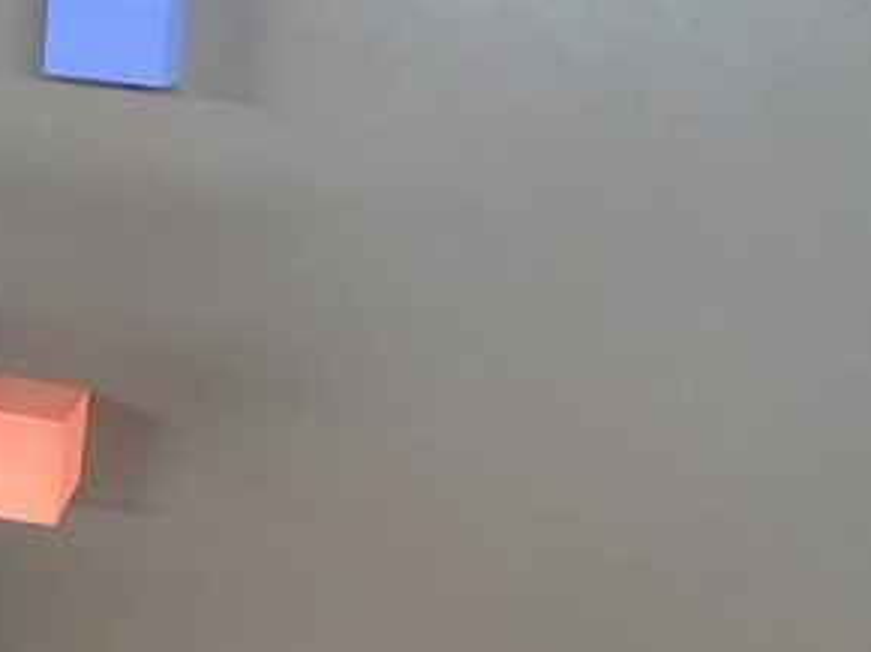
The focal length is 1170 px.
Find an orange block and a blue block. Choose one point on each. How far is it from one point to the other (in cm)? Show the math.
Orange block: at (19, 431), depth ~ 62.0 cm
Blue block: at (118, 10), depth ~ 56.2 cm
Difference across the image ~ 22.0 cm
Depth difference = 62.0 - 56.2 = 5.8 cm
Straight-line distance = sqrt(difference across the image**2 + depth difference**2) = sqrt(22.0**2 + 5.8**2) = 22.8 cm
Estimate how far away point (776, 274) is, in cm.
64.0
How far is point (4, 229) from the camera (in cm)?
65.4
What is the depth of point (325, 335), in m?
0.66
